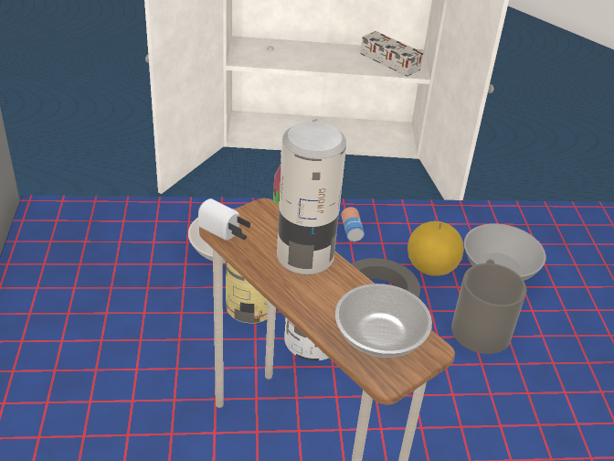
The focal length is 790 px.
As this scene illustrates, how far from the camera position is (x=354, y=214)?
115.7 centimetres

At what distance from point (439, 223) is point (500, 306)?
181 millimetres

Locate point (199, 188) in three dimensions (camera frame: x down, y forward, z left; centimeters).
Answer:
(-14.1, 269.4, 36.5)

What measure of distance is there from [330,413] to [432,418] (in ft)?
0.390

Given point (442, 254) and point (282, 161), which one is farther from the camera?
point (442, 254)

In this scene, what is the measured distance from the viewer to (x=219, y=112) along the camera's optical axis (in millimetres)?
2789

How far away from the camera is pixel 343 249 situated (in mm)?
1134

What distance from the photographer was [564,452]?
2.892ft

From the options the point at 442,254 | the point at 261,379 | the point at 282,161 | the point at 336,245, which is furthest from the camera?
the point at 336,245

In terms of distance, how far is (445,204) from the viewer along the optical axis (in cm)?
123.4

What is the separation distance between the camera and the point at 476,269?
99.7 cm

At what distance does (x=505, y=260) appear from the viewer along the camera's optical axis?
1131 mm

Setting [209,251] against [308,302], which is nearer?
[308,302]

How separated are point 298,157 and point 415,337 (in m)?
0.177

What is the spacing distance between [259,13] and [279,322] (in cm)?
201.9

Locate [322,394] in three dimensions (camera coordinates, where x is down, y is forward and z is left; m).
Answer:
(0.193, 0.926, -0.019)

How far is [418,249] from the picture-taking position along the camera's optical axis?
106.5 cm

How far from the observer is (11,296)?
1021 mm

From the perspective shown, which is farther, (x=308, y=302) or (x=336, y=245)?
(x=336, y=245)

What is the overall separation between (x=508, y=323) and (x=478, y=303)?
0.051 metres

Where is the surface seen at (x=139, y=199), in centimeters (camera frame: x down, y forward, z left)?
(-4.6, 119.5, 25.2)

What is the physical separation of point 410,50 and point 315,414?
80.21 inches

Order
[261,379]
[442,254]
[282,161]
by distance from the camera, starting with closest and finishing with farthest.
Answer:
[282,161]
[261,379]
[442,254]
